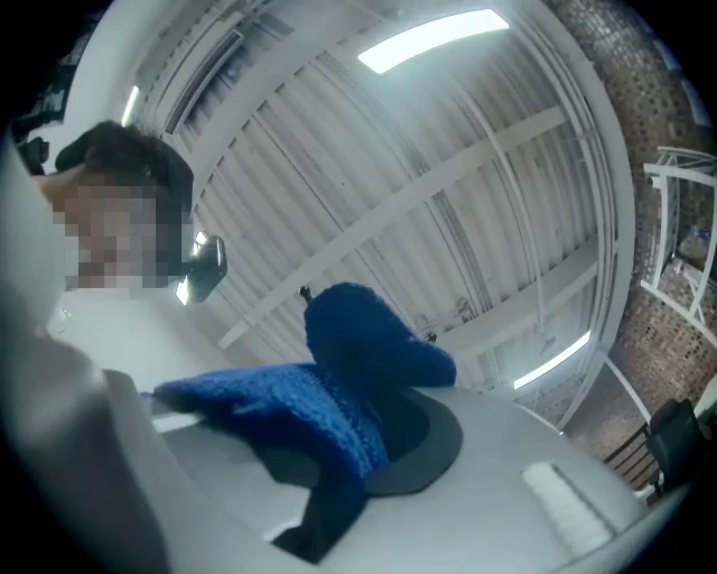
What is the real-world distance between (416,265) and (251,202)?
1863 mm

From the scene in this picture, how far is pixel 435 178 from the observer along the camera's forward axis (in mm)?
1050

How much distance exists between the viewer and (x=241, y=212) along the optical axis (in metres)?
1.598

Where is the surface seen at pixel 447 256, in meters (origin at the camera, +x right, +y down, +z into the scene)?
(0.829, -0.261, 1.534)

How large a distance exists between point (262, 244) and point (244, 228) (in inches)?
12.19

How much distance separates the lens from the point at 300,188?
1.428 meters

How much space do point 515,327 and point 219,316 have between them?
14.091 ft

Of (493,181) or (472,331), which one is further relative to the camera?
(472,331)

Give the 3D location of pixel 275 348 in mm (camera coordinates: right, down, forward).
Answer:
(-1445, 1079, 2523)

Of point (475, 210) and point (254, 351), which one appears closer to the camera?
point (475, 210)

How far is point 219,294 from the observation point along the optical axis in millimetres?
2202

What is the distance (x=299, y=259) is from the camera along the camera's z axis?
175.7 cm

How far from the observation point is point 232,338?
204.3 centimetres

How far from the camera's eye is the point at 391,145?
3.855ft

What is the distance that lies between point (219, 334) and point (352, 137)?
11.303ft

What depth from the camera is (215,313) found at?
2.446m

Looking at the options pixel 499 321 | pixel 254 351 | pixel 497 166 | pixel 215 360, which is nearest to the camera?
pixel 497 166
